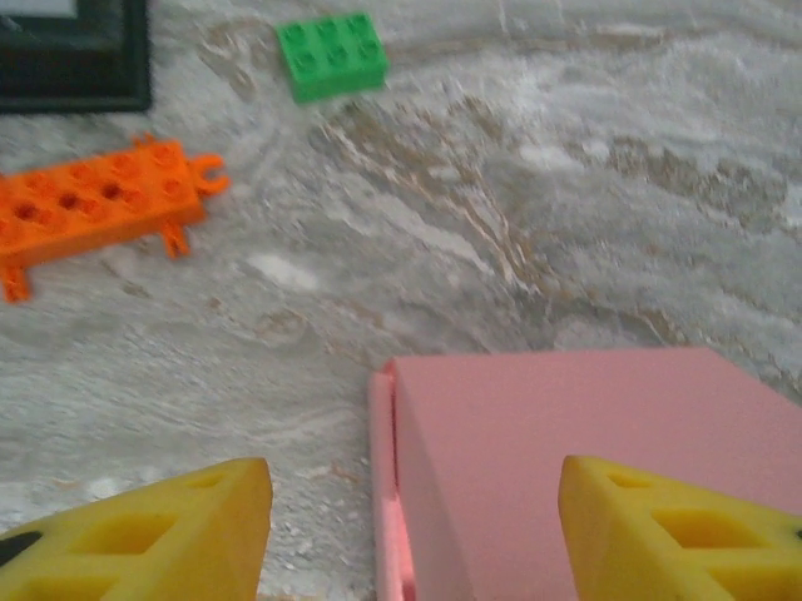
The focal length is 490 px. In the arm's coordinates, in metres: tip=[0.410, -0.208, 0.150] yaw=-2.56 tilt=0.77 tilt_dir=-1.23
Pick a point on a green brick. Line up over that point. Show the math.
Green brick: pixel (335, 55)
Spot straight below the gripper: (350, 466)
Offset right in the picture ≈ -0.015 m
Offset up in the picture ≈ 0.190 m
Picture right, in the arm's axes = (cos(yaw), sin(yaw)) = (cos(-2.56), sin(-2.56)) = (-0.836, -0.549)
Picture up, in the arm's axes = (-sin(yaw), cos(yaw)) = (0.549, -0.836)
Move = offset right * picture right + offset up * picture up = -0.015 * (-0.836, -0.549) + 0.190 * (0.549, -0.836) = (0.117, -0.151) m
New position = tip + move = (0.410, -0.208) + (0.117, -0.151) = (0.527, -0.359) m
Distance to move = sqrt(0.117^2 + (-0.151)^2) = 0.191 m
Lined up to begin with (within 0.02 m)? 0.191 >= 0.02, so no
